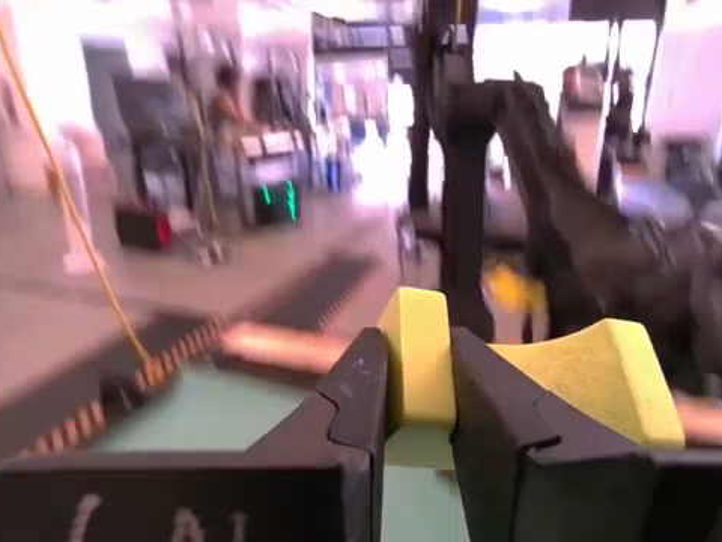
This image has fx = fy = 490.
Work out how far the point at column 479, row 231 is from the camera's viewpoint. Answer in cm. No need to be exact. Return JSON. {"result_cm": 51}
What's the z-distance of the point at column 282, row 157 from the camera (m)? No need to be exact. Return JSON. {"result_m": 4.94}
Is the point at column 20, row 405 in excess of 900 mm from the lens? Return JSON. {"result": true}
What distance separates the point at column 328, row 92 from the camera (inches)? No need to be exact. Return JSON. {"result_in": 204}
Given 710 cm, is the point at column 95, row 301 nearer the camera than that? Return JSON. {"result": true}
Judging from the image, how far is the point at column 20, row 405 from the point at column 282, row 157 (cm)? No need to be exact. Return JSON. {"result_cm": 340}
